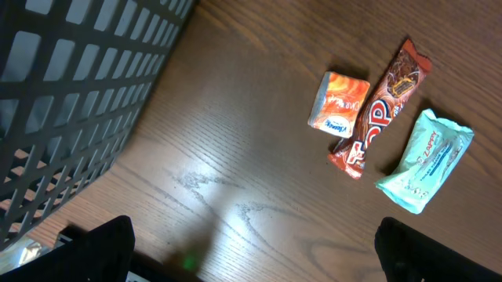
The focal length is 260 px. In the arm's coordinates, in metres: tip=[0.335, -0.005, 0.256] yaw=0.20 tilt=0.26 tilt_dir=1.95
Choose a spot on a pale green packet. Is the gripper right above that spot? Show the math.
Pale green packet: at (440, 139)
Where the gripper would land: (260, 126)
Error right in the picture ~ 0.220 m
Error up in the picture ~ -0.006 m
Picture right, in the arm's axes = (cos(yaw), sin(yaw)) = (cos(0.20), sin(0.20)) = (0.980, 0.199)
Picture up, in the arm's axes = (-sin(yaw), cos(yaw)) = (-0.199, 0.980)
Move = error right * picture right + error up * picture up = 0.220 * (0.980, 0.199) + (-0.006) * (-0.199, 0.980) = (0.217, 0.038) m
Target = tip + move = (0.335, -0.005) + (0.217, 0.038) = (0.552, 0.033) m
Length of the move = sqrt(0.217**2 + 0.038**2) = 0.220 m
Lined up (within 0.02 m)? 0.220 >= 0.02, so no
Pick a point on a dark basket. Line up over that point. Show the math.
Dark basket: at (86, 48)
Where the gripper would land: (260, 126)
Error right in the picture ~ -0.112 m
Error up in the picture ~ 0.077 m
Picture right, in the arm's axes = (cos(yaw), sin(yaw)) = (cos(0.20), sin(0.20)) = (0.980, 0.199)
Picture up, in the arm's axes = (-sin(yaw), cos(yaw)) = (-0.199, 0.980)
Move = error right * picture right + error up * picture up = -0.112 * (0.980, 0.199) + 0.077 * (-0.199, 0.980) = (-0.125, 0.053) m
Target = tip + move = (0.335, -0.005) + (-0.125, 0.053) = (0.210, 0.048) m
Length of the move = sqrt((-0.125)**2 + 0.053**2) = 0.136 m
Lined up to begin with (within 0.02 m)? 0.136 >= 0.02, so no
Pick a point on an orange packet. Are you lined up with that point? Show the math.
Orange packet: at (342, 91)
Where the gripper would land: (260, 126)
Error right in the picture ~ 0.098 m
Error up in the picture ~ 0.051 m
Picture right, in the arm's axes = (cos(yaw), sin(yaw)) = (cos(0.20), sin(0.20)) = (0.980, 0.199)
Picture up, in the arm's axes = (-sin(yaw), cos(yaw)) = (-0.199, 0.980)
Move = error right * picture right + error up * picture up = 0.098 * (0.980, 0.199) + 0.051 * (-0.199, 0.980) = (0.086, 0.069) m
Target = tip + move = (0.335, -0.005) + (0.086, 0.069) = (0.421, 0.064) m
Length of the move = sqrt(0.086**2 + 0.069**2) = 0.110 m
Lined up (within 0.02 m)? 0.110 >= 0.02, so no
